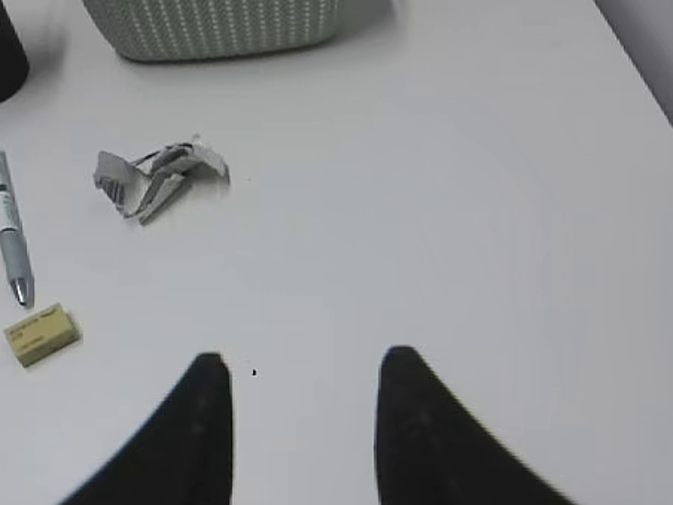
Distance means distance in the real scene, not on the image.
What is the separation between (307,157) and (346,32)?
0.128 metres

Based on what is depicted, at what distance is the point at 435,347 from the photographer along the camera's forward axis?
379 mm

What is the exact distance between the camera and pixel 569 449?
0.347 metres

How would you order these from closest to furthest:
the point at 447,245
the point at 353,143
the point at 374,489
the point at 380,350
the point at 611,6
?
the point at 374,489 < the point at 380,350 < the point at 447,245 < the point at 353,143 < the point at 611,6

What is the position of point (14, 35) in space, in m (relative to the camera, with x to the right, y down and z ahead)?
(-0.222, -0.150, 0.502)

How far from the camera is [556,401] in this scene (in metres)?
0.361

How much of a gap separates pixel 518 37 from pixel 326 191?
195 millimetres

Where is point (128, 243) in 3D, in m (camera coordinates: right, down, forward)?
(-0.121, -0.005, 0.423)

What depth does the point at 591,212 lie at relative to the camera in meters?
0.431

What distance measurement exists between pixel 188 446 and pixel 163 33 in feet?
1.486

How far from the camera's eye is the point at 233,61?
1.708 feet

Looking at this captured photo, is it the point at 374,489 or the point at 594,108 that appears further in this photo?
the point at 594,108

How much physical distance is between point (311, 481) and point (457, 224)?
6.77 inches

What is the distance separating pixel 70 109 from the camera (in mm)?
493

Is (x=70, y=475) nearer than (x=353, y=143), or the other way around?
(x=70, y=475)

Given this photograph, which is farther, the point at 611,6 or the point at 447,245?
the point at 611,6

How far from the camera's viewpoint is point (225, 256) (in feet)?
1.364

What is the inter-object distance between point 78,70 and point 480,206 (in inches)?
11.75

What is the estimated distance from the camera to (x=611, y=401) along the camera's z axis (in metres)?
0.361

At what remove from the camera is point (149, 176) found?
44.4 centimetres

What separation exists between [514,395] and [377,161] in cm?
17.0

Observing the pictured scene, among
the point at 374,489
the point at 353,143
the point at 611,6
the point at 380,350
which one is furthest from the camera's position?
the point at 611,6

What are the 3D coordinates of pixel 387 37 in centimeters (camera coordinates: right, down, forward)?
(3.7, -15.5, 53.1)
